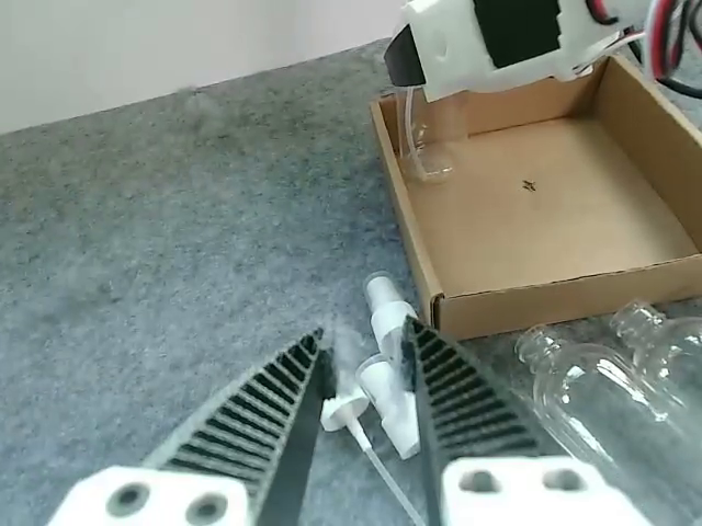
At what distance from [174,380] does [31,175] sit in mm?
222

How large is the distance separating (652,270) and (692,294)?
0.04m

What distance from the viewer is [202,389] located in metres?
0.24

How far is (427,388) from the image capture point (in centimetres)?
10.7

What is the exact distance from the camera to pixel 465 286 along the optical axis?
0.850ft

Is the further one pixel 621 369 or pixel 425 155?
pixel 425 155

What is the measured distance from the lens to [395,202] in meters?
0.27

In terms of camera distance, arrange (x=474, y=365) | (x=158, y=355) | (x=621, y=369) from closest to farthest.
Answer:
(x=474, y=365), (x=621, y=369), (x=158, y=355)

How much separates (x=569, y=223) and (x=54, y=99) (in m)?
0.39

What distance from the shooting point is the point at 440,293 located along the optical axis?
21.2 centimetres

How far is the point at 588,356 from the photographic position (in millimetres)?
230

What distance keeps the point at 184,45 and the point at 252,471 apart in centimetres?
38.2

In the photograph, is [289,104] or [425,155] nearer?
[425,155]

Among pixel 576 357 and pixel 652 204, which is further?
pixel 652 204

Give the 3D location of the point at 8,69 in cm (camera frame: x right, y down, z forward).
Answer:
(-25.4, -14.3, 36.7)

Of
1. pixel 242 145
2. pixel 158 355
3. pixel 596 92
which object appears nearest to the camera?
pixel 158 355

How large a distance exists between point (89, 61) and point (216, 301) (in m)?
0.24

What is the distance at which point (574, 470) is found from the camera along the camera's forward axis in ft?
0.25

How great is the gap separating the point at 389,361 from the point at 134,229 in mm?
193

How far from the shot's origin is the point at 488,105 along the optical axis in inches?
12.42

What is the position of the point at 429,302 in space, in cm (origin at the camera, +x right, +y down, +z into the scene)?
(3.5, 1.8, 21.8)

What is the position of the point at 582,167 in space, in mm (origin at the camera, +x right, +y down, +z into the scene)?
(141, -58, 302)

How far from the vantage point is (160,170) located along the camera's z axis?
35.0 centimetres
